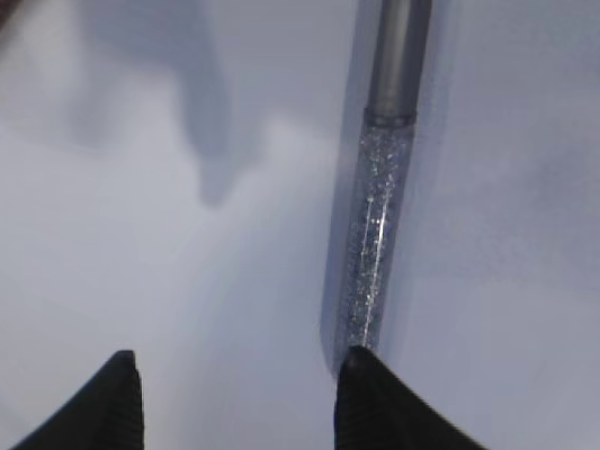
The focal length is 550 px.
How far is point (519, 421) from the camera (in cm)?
20.2
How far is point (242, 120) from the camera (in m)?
0.158
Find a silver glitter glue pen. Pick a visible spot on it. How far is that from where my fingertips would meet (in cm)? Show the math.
Where the fingertips would meet: pixel (236, 364), depth ~ 12.1 cm
Silver glitter glue pen: pixel (386, 143), depth ~ 14.7 cm
Forward = object depth - fingertip depth = 14.7 - 12.1 = 2.6 cm
Right of the fingertips ~ 3.9 cm
Down from the fingertips ~ -5.3 cm
Distance = sqrt(forward**2 + right**2 + down**2) = sqrt(2.6**2 + 3.9**2 + (-5.3)**2) = 7.1 cm
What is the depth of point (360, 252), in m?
0.163
